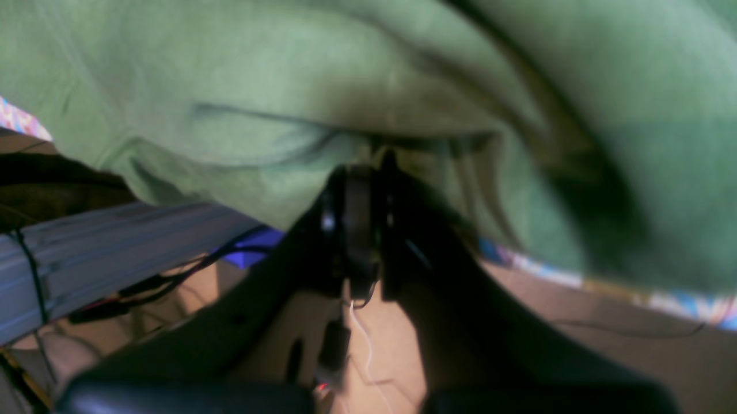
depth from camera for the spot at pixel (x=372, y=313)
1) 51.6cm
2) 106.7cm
2)
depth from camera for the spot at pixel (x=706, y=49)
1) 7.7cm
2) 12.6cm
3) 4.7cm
1)
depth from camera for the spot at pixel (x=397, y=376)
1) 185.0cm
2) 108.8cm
2)
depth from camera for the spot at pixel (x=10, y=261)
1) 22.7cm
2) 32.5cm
1)
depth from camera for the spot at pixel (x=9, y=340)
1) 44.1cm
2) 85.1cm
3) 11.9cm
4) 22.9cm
4)
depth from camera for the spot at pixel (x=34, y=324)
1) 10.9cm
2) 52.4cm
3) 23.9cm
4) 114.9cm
3)
